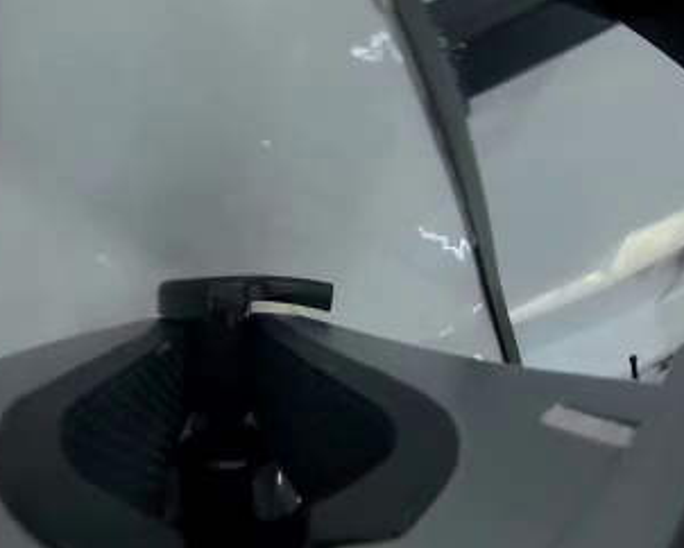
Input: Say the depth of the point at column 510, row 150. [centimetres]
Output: 27.1 centimetres
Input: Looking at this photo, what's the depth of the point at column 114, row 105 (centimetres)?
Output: 8.2 centimetres
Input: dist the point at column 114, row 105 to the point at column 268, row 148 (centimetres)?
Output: 5.7 centimetres
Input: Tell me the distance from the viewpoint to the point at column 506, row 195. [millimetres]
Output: 295 millimetres
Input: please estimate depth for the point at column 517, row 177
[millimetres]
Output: 290 millimetres
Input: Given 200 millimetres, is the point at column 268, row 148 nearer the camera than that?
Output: yes
